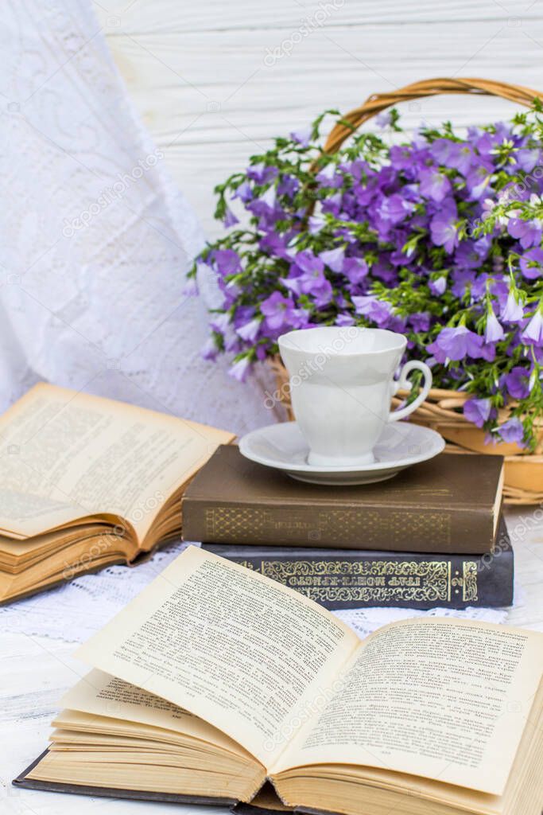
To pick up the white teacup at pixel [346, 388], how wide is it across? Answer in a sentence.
The physical width of the white teacup at pixel [346, 388] comes out to 0.092 m.
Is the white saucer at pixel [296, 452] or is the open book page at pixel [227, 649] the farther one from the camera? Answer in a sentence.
Measured from the camera, the farther of the white saucer at pixel [296, 452] and the open book page at pixel [227, 649] is the white saucer.
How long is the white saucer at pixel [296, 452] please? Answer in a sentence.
At full length, the white saucer at pixel [296, 452] measures close to 0.134 m.
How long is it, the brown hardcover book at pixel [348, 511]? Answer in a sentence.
In real life, the brown hardcover book at pixel [348, 511] is about 0.204 m long.
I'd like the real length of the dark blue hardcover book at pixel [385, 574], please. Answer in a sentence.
A ruler laid along the dark blue hardcover book at pixel [385, 574] would read about 0.201 m.
